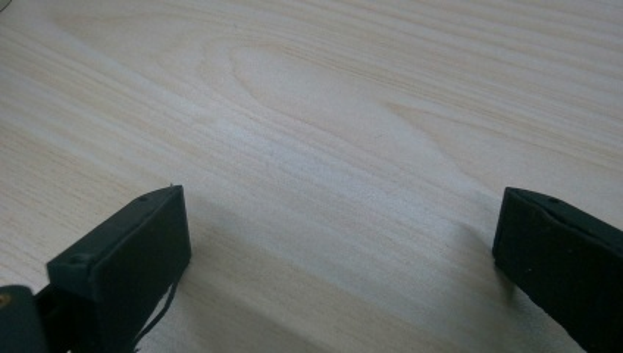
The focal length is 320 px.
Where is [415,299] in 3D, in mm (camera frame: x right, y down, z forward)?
(32, 37, 96)

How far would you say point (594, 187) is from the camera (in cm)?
11.2

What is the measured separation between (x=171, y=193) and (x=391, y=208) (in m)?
0.070

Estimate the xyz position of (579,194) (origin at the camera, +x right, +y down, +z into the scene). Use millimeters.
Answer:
(95, 6, 111)

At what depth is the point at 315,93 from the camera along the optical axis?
13.2 cm

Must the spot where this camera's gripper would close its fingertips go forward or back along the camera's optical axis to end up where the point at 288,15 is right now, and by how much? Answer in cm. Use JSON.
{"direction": "forward", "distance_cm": 4.0}

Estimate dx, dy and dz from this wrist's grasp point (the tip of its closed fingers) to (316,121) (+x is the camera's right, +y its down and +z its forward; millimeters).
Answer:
(-6, -30, 13)

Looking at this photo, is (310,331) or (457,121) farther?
(457,121)

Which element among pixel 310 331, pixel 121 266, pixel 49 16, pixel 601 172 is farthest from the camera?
pixel 49 16

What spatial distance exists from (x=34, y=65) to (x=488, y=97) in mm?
195

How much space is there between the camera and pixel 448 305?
95mm

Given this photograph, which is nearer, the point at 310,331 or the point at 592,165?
the point at 310,331

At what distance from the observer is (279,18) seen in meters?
0.152

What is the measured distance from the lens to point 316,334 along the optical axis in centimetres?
9.2

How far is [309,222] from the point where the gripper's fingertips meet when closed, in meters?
0.013

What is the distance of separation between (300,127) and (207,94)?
0.042 meters

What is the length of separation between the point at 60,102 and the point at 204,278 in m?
0.099

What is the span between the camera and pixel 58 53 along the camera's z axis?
14.3cm

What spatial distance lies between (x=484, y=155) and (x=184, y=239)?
0.350ft

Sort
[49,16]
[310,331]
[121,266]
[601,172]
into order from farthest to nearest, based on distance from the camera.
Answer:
[49,16], [601,172], [310,331], [121,266]

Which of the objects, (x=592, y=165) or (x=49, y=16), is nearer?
(x=592, y=165)

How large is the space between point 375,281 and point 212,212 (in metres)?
0.058

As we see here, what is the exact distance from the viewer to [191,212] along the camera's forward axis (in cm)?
10.9

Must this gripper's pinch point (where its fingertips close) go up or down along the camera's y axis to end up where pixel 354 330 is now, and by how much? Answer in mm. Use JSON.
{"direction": "down", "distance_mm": 36}

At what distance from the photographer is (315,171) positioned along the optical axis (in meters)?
0.116

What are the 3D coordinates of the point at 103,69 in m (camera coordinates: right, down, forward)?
(-0.090, -0.047, 0.138)

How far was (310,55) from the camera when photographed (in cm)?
14.1
